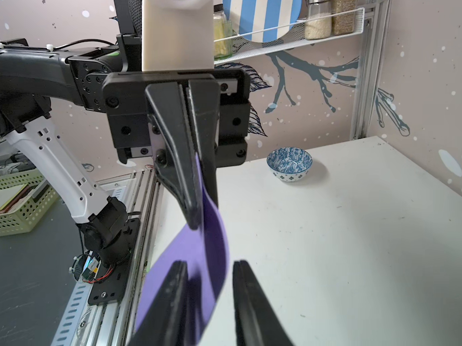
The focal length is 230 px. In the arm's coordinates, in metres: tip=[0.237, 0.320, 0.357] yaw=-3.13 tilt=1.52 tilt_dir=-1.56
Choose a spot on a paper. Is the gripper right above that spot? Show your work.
Paper: at (208, 231)
Spot straight below the gripper: (209, 271)
Gap right in the picture ≈ 0.001 m
Gap up in the picture ≈ 0.007 m
Picture right, in the arm's axes = (cos(yaw), sin(yaw)) = (cos(-3.13), sin(-3.13)) = (-1.000, -0.012)
Picture up, in the arm's axes = (-sin(yaw), cos(yaw)) = (0.012, -1.000)
Move = gap right · picture right + gap up · picture up = 0.001 · (-1.000, -0.012) + 0.007 · (0.012, -1.000) = (-0.001, -0.007) m
Goal = tip + move = (0.237, 0.320) + (-0.001, -0.007) = (0.236, 0.313) m
Distance to move = √((-0.001)² + (-0.007)²) = 0.007 m
Lined up (within 0.02 m)? 0.007 < 0.02, so yes
